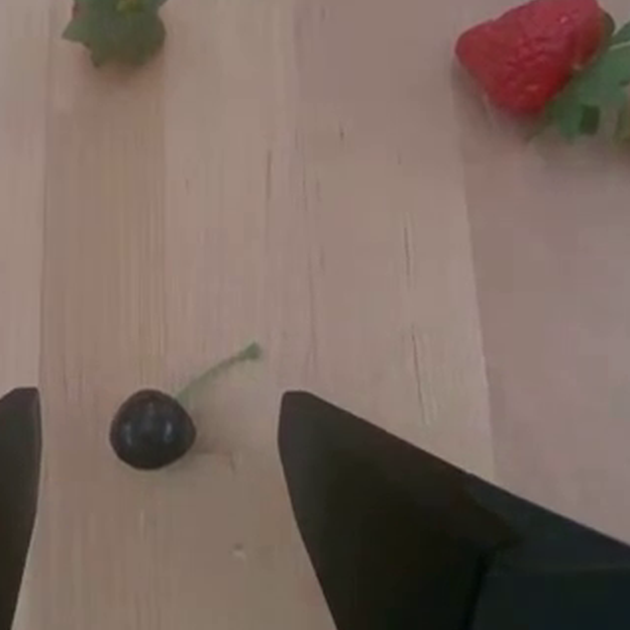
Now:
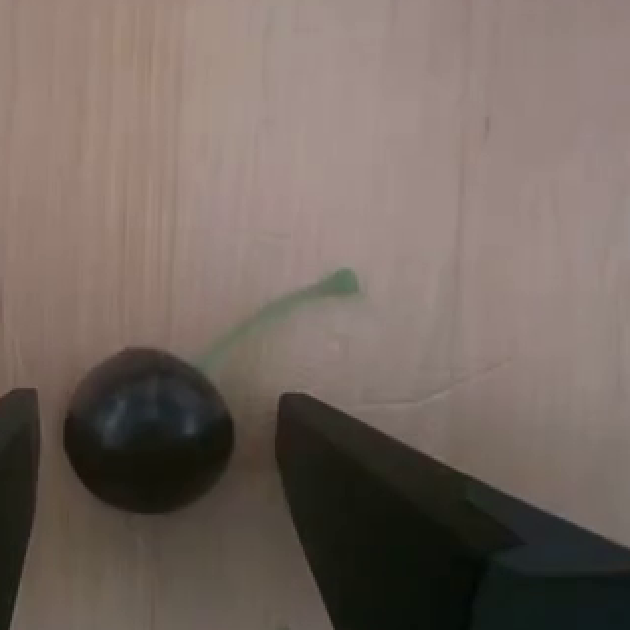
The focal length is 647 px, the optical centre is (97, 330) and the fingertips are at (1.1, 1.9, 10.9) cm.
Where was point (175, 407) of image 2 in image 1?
[161, 418]
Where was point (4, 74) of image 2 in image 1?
[78, 259]
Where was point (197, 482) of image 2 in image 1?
[174, 455]
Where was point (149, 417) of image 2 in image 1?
[148, 422]
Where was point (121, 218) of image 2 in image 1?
[138, 327]
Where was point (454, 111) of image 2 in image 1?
[304, 258]
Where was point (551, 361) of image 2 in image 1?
[370, 382]
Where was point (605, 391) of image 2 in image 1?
[400, 393]
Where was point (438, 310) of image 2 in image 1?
[306, 360]
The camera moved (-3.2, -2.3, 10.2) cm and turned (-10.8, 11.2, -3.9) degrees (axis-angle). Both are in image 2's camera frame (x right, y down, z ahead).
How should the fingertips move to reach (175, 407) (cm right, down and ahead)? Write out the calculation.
Match in image 1: (161, 418)
Lens distortion: small
With the camera's turn undone = (161, 418) rotated by (10.8, -11.2, 3.9) degrees = (32, 295)
Parallax in x = 32 - 175 = -143 px
Pixels from centre = 32 - 97 = -65 px
Depth = (focal length · move right - pixels from centre · move ahead) / parallax = (647 · (-3.2) - (-65) · 10.2) / (-143) = (-2070.4 - (-663)) / (-143) = -1407.4 / (-143) = 9.8 cm
Right of the camera = (x - centre x) · depth / focal length = (175 - 97) · 9.8 / 647 = 1.2 cm
Down from the camera = (y - centre y) · depth / focal length = (407 - 330) · 9.8 / 647 = 1.2 cm
From the fingertips = (right, down, depth) - fingertips = (1.2, 1.2, 9.8) - (1.1, 1.9, 10.9) = (0.1, -0.7, -1.1) cm
Is that point where the fingertips would close? maybe
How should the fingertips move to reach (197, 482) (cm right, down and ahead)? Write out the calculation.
Match in image 1: (174, 455)
Lens distortion: small
With the camera's turn undone = (174, 455) rotated by (10.8, -11.2, 3.9) degrees = (42, 332)
Parallax in x = 42 - 197 = -155 px
Pixels from centre = 42 - 97 = -55 px
Depth = (focal length · move right - pixels from centre · move ahead) / parallax = (647 · (-3.2) - (-55) · 10.2) / (-155) = (-2070.4 - (-561)) / (-155) = -1509.4 / (-155) = 9.7 cm
Right of the camera = (x - centre x) · depth / focal length = (197 - 97) · 9.7 / 647 = 1.5 cm
Down from the camera = (y - centre y) · depth / focal length = (482 - 330) · 9.7 / 647 = 2.3 cm
From the fingertips = (right, down, depth) - fingertips = (1.5, 2.3, 9.7) - (1.1, 1.9, 10.9) = (0.4, 0.4, -1.2) cm
Is that point where the fingertips would close? yes
